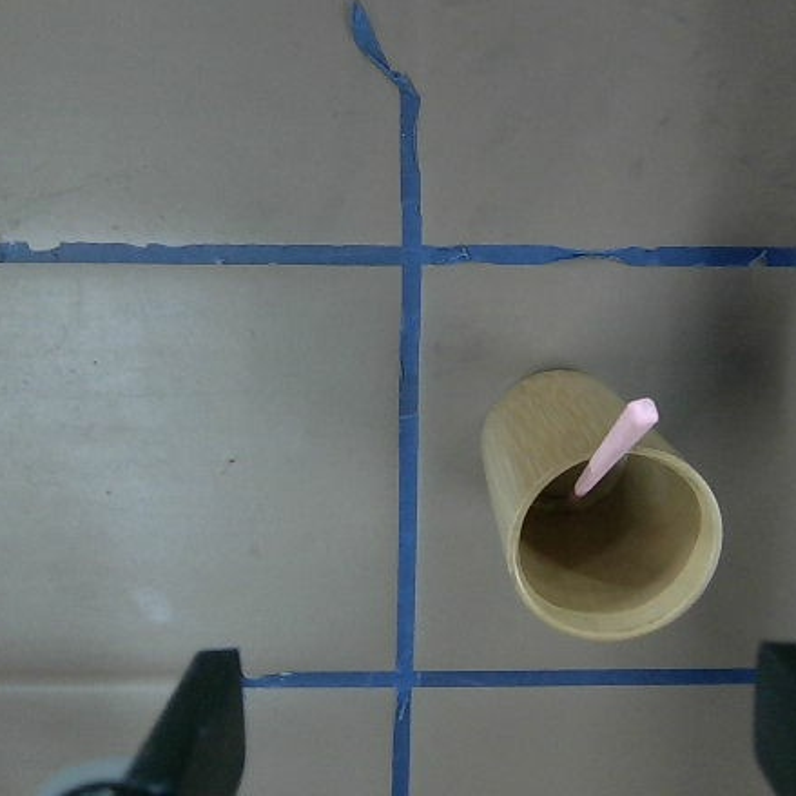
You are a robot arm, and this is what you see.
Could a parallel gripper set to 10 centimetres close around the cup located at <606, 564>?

Yes.

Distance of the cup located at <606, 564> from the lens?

37.9 centimetres.

